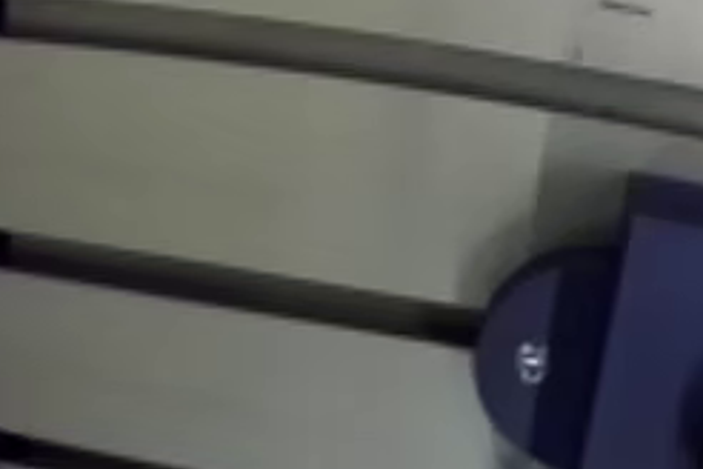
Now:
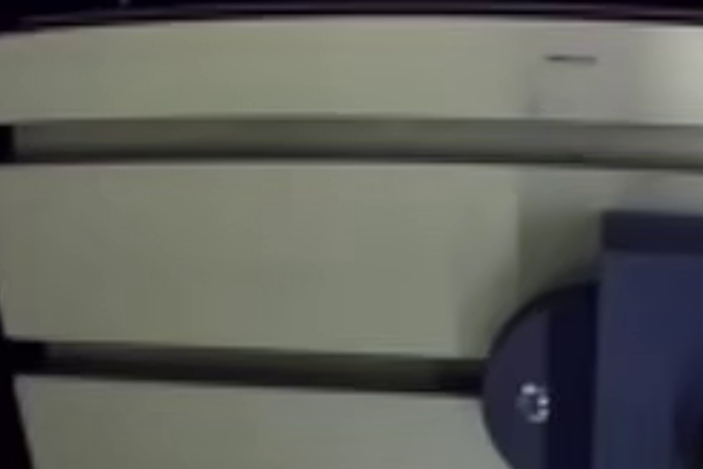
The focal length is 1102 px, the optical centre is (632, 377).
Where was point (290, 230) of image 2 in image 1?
[294, 146]
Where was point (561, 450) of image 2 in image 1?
[550, 416]
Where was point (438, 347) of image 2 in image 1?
[435, 291]
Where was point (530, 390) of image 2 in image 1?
[527, 349]
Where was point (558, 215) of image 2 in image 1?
[583, 170]
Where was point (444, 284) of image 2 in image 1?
[451, 226]
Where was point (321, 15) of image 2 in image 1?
out of view
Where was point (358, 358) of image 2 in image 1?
[345, 292]
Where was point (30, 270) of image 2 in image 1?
[6, 154]
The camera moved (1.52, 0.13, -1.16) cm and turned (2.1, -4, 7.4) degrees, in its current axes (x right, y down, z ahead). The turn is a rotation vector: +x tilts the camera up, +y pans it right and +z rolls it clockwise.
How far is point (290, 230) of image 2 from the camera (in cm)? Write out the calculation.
Same point in image 1: (294, 146)
Lens distortion: too large to triangulate
Depth ≈ 21.2 cm
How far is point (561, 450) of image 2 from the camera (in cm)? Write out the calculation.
Same point in image 1: (550, 416)
Lens distortion: small
Corrected for the turn = (550, 416) rotated by (-2.1, 4, -7.4) degrees = (635, 462)
Parallax in x = 635 - 561 = 74 px
Pixels from centre = 635 - 632 = 3 px
Depth = (focal length * move right - pixels from centre * move ahead) / parallax = (1102 * 1.52 - 3 * (-1.16)) / 74 = (1675.04 - (-3.48)) / 74 = 1678.52 / 74 = 22.7 cm
